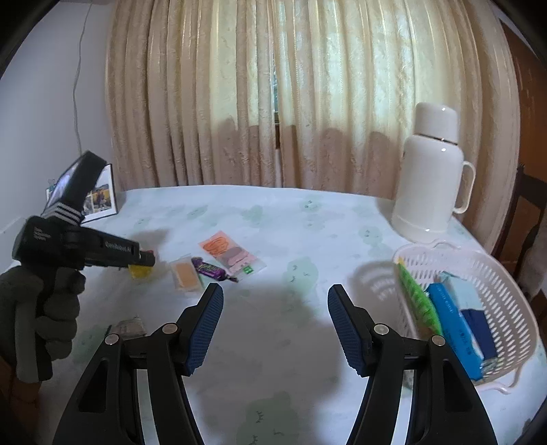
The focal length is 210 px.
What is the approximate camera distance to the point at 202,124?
0.794 metres

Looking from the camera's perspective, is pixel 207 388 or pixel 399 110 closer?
pixel 207 388

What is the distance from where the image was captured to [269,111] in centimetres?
74.5

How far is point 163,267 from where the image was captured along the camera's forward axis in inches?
10.86

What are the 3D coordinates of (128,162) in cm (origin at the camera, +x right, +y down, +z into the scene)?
(-87.7, -41.6, 99.3)

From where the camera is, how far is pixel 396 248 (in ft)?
0.994

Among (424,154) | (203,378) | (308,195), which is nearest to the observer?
(203,378)

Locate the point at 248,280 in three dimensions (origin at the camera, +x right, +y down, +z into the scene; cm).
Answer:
(-3.3, 6.0, 25.7)

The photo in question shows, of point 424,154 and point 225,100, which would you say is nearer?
point 424,154

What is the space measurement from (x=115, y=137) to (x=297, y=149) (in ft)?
3.623

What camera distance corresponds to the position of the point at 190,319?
3.12 inches

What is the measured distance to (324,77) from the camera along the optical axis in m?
0.684

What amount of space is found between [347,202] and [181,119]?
0.838 m

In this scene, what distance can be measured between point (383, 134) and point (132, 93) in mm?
1287

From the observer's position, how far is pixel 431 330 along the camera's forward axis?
0.088m

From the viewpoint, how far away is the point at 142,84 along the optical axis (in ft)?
2.333

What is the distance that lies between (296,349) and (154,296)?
0.182 metres
